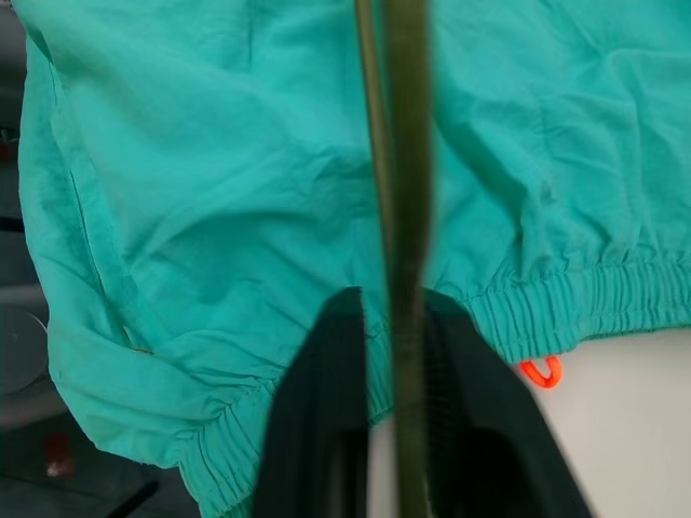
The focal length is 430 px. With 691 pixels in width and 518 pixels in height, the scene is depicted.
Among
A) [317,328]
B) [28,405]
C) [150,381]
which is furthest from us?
[28,405]

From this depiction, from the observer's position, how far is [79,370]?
0.116 m

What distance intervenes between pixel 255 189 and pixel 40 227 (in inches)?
2.80

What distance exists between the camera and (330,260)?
11.5 centimetres

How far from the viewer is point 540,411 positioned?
0.067 metres

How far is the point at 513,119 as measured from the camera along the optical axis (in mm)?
127

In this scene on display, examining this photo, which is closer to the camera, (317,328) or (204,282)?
(317,328)

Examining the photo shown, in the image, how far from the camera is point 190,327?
11.9 centimetres

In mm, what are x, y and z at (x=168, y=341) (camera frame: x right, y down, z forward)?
(-48, 23, 119)

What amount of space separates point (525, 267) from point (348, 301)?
0.203ft

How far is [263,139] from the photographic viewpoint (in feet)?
0.397

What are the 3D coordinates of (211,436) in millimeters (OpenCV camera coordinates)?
(-34, 47, 113)

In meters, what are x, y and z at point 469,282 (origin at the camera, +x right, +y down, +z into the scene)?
(0.037, 0.007, 0.123)

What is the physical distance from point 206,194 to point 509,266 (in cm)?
8.9

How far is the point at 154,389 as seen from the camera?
0.114 meters

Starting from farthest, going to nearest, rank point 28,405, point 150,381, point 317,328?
point 28,405
point 150,381
point 317,328

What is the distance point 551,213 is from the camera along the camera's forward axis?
12.2cm

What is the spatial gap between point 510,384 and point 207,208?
8.7 cm

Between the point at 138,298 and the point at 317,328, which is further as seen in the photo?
the point at 138,298

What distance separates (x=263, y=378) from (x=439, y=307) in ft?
0.177

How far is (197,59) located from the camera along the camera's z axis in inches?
5.08

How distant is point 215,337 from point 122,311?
0.105 ft

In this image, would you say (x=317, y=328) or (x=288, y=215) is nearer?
(x=317, y=328)
